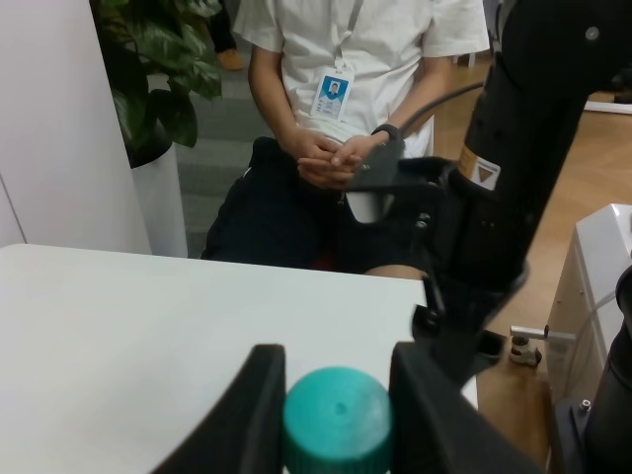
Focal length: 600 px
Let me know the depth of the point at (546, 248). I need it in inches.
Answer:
approximately 82.2 inches
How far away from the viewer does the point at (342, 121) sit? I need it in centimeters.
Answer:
approximately 115.0 centimeters
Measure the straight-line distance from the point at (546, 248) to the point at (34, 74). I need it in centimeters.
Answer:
approximately 176.3 centimeters
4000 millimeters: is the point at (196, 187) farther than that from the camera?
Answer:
no
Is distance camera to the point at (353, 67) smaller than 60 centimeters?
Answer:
no
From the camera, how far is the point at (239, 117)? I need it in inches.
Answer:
approximately 98.2 inches
